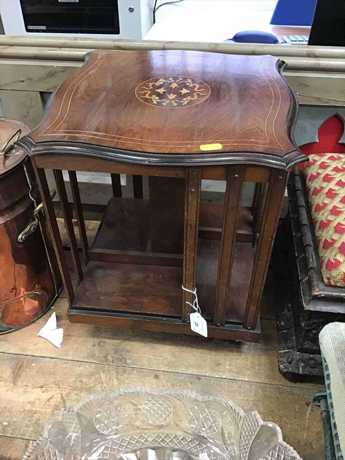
Hey, how wide's the crumpled white tissue?
A) 50 mm
B) 23 mm
Answer: A) 50 mm
How long is the white string tag located at (197, 316)?
A) 198 mm
B) 96 mm
Answer: B) 96 mm
Edge to edge, how wide is the dark wooden stand located at (174, 180)?
A) 466 mm
B) 300 mm
Answer: A) 466 mm
